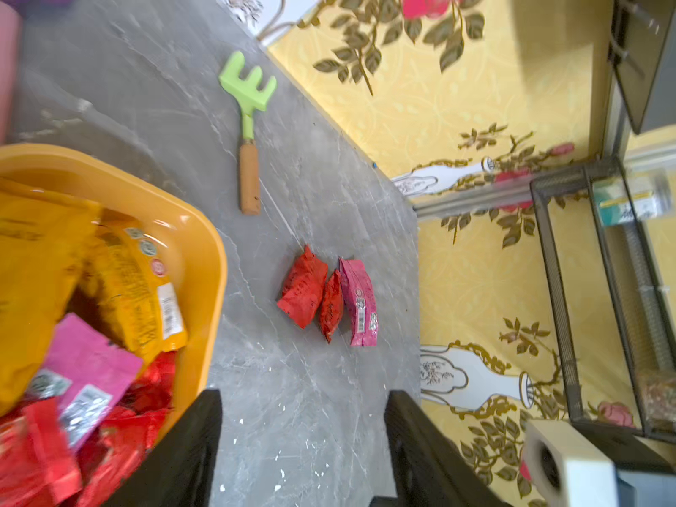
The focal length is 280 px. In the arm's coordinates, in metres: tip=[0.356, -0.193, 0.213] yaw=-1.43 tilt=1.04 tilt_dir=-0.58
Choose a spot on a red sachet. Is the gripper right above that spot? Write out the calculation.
Red sachet: at (301, 296)
Spot straight below the gripper: (139, 363)
Gap right in the picture ≈ 0.204 m
Gap up in the picture ≈ 0.054 m
Picture right, in the arm's axes = (cos(yaw), sin(yaw)) = (cos(-1.43), sin(-1.43)) = (0.140, -0.990)
Picture up, in the arm's axes = (-sin(yaw), cos(yaw)) = (0.990, 0.140)
Move = gap right × picture right + gap up × picture up = 0.204 × (0.140, -0.990) + 0.054 × (0.990, 0.140) = (0.082, -0.194) m
Goal = tip + move = (0.356, -0.193) + (0.082, -0.194) = (0.438, -0.387) m
Distance to move = √(0.082² + (-0.194)²) = 0.211 m
Lined up (within 0.02 m)? 0.211 ≥ 0.02, so no
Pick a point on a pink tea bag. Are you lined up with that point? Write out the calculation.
Pink tea bag: at (357, 286)
Spot straight below the gripper: (139, 363)
Gap right in the picture ≈ 0.334 m
Gap up in the picture ≈ 0.076 m
Picture right, in the arm's axes = (cos(yaw), sin(yaw)) = (cos(-1.43), sin(-1.43)) = (0.140, -0.990)
Picture up, in the arm's axes = (-sin(yaw), cos(yaw)) = (0.990, 0.140)
Move = gap right × picture right + gap up × picture up = 0.334 × (0.140, -0.990) + 0.076 × (0.990, 0.140) = (0.122, -0.320) m
Goal = tip + move = (0.356, -0.193) + (0.122, -0.320) = (0.478, -0.513) m
Distance to move = √(0.122² + (-0.320)²) = 0.342 m
Lined up (within 0.02 m)? 0.342 ≥ 0.02, so no
